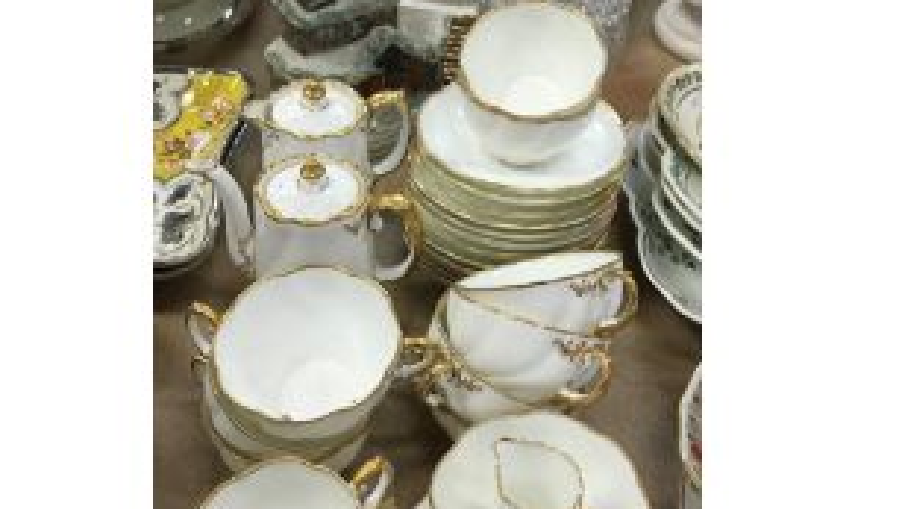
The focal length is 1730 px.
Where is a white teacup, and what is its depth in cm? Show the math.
Location: (304, 354)
Edges: (201, 360), (436, 348)
Size in the image = √((436 - 201)² + (360 - 348)²) = 235 px
Actual size ≈ 12.4 cm
Depth = focal length × actual size / size in the image = 1730 × 12.4 / 235 = 91.3 cm
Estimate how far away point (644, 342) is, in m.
1.011
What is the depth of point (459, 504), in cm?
84.0
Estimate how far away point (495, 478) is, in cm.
83.4
